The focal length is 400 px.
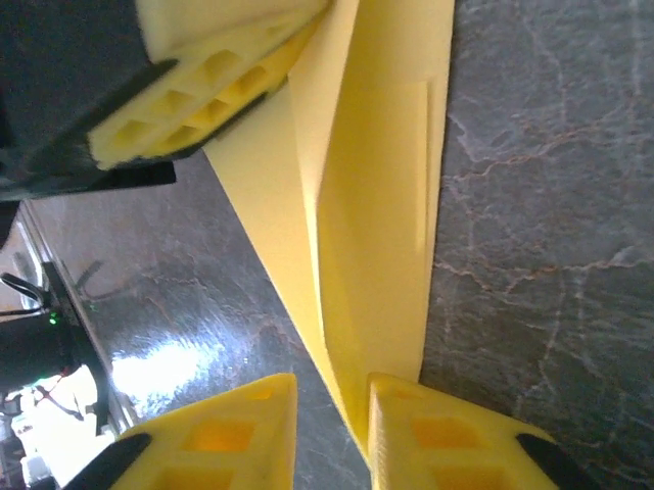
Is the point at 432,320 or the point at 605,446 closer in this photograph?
the point at 605,446

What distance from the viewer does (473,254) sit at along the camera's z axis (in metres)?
0.083

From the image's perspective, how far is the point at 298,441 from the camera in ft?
0.451

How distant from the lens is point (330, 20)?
0.089 metres

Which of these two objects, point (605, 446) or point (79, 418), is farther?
point (79, 418)

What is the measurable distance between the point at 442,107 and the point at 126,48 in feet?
0.196

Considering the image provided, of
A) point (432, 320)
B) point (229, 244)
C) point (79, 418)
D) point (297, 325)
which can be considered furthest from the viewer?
point (79, 418)

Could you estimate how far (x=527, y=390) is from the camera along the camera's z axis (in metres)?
0.078

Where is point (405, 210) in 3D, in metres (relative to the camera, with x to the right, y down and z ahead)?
(0.017, -0.007, 0.091)

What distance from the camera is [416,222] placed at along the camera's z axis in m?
0.090

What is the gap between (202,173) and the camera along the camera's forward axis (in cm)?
16.1

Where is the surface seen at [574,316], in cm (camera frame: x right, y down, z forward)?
(4.3, 1.3, 7.0)

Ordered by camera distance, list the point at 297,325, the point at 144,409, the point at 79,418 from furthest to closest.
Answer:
the point at 79,418
the point at 144,409
the point at 297,325

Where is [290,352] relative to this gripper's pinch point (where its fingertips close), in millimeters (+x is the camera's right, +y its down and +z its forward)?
(-14, 2, 40)

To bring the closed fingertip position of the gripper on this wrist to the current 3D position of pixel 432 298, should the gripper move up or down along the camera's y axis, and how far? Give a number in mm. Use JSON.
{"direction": "up", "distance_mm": 22}

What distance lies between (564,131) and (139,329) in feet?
0.821

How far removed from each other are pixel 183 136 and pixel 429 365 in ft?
0.284

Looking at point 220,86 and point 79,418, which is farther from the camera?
point 79,418

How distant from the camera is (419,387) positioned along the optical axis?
0.267 ft

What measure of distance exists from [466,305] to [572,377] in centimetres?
2.3

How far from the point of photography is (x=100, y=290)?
0.303 metres

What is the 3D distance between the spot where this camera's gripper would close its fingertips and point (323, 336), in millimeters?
19

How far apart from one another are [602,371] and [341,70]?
0.080 m

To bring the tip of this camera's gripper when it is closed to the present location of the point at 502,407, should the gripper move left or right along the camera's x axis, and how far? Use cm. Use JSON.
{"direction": "right", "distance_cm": 3.5}

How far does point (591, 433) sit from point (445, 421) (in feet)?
0.087

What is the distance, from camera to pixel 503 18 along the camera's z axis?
72 millimetres

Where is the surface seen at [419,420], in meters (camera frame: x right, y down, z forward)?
(0.016, 0.032, 0.070)
